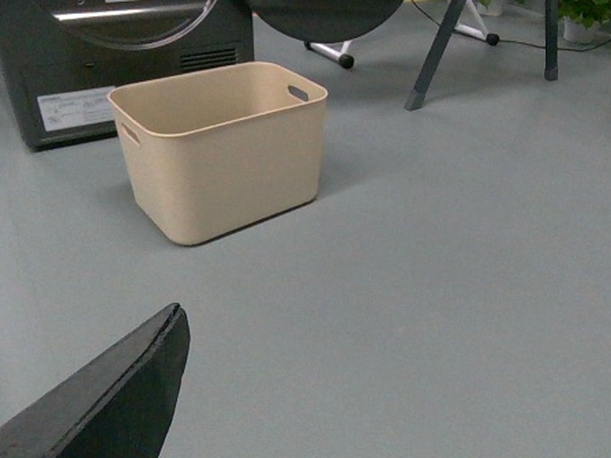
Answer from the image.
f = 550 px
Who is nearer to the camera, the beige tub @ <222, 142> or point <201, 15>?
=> the beige tub @ <222, 142>
